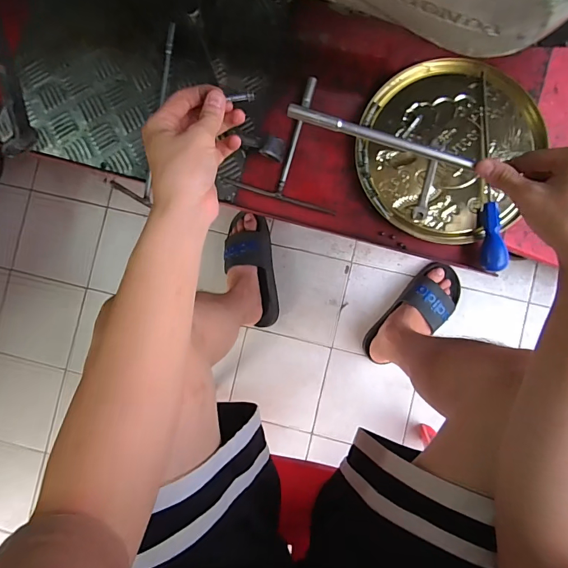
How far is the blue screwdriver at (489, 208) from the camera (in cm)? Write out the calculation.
Opposite edges: (486, 76), (486, 271)
Physical span parallel to the image plane ~ 27.2 cm
Span in the image = 271 - 76 = 195 px
Focal length ~ 390 px
Depth = focal length * physical span / span in the image = 390 * 27.2 / 195 = 54.4 cm
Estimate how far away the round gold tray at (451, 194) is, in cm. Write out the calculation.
Opposite edges: (496, 69), (386, 220)
Physical span parallel to the image plane ~ 26.9 cm
Span in the image = sqrt((496 - 386)**2 + (220 - 69)**2) = 187 px
Depth = focal length * physical span / span in the image = 390 * 26.9 / 187 = 56.1 cm
